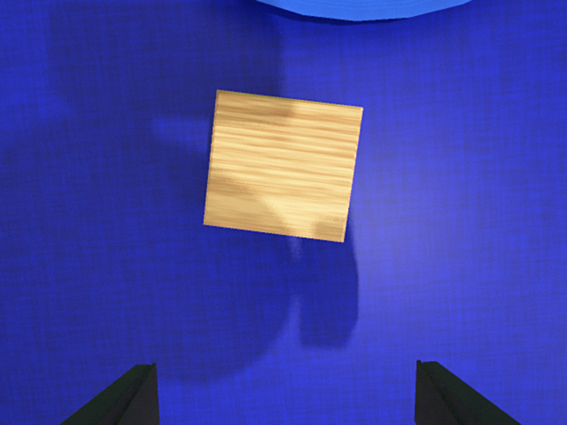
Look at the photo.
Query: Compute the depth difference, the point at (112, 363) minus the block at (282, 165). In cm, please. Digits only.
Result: 3.6
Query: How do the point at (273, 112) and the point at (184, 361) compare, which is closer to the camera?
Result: point at (273, 112)
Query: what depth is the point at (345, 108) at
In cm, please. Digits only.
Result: 12.8
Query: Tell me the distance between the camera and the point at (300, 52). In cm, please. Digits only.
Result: 14.9
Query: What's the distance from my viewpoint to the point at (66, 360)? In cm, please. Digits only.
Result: 16.7
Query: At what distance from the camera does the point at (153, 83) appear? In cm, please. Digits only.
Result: 15.2
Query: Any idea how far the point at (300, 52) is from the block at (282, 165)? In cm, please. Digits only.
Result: 5.0
